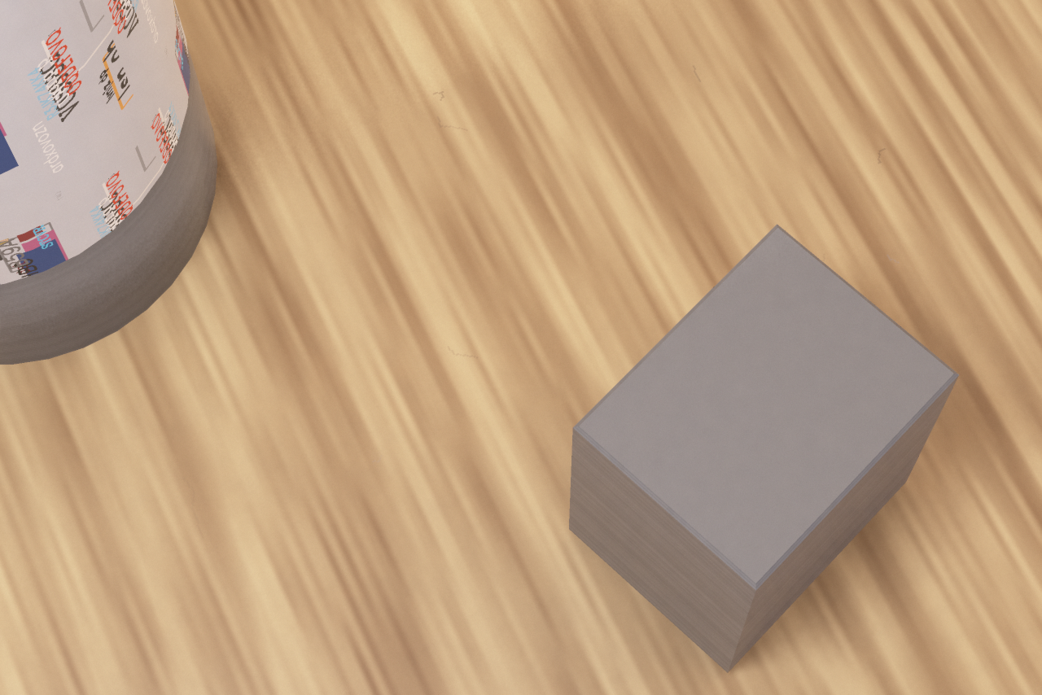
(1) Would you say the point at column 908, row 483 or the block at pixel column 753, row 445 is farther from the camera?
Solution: Given the point at column 908, row 483 and the block at pixel column 753, row 445, the farther one from the lens is the point at column 908, row 483.
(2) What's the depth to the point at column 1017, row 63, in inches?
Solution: Along the camera's viewing axis, the point at column 1017, row 63 is 18.9 in out.
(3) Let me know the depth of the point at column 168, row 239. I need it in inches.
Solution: The point at column 168, row 239 appears at a camera distance of 17.6 in.
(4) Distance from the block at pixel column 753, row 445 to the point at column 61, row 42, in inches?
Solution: As the crow flies, the point at column 61, row 42 to the block at pixel column 753, row 445 is 5.4 in.
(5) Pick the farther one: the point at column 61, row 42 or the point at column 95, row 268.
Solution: Comparing the point at column 95, row 268 and the point at column 61, row 42, the more distant object is the point at column 95, row 268.
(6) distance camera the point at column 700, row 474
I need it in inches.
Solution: The camera's distance to the point at column 700, row 474 comes out to 14.9 in.
